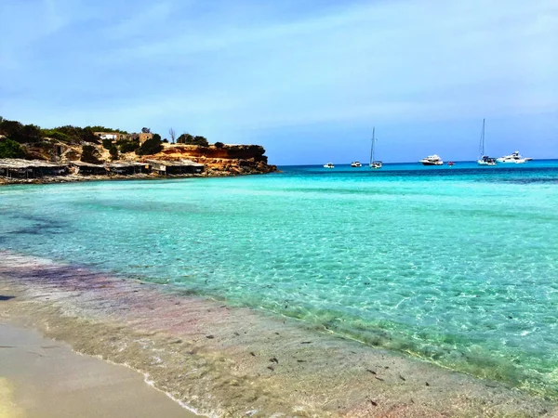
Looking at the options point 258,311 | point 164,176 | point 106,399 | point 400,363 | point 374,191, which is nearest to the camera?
point 106,399

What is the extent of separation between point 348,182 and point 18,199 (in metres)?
38.2

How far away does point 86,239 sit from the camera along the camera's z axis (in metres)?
13.2

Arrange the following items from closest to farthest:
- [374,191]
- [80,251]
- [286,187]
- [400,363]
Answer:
[400,363], [80,251], [374,191], [286,187]

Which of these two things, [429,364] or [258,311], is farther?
[258,311]

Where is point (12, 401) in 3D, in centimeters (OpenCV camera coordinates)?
(-233, 169, 353)

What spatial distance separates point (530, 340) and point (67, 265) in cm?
936

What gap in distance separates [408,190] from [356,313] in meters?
31.6

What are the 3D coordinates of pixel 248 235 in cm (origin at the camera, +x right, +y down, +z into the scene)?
(-101, 89, 1347)

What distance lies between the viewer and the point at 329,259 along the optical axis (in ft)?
32.0

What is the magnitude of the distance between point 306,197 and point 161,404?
27651 mm

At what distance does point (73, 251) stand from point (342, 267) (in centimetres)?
749

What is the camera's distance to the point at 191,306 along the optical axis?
654 centimetres

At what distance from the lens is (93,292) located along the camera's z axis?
731 centimetres

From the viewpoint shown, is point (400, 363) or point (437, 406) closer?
point (437, 406)

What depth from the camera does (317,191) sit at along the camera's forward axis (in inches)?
1483

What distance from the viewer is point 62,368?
427 centimetres

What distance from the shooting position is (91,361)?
4445 millimetres

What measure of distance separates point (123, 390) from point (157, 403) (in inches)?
17.0

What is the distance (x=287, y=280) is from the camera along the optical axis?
26.6 feet

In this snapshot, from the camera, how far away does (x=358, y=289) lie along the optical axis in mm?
7418

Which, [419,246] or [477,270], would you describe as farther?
[419,246]

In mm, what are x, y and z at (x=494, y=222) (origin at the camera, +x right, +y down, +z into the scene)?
(8386, 525, 15711)
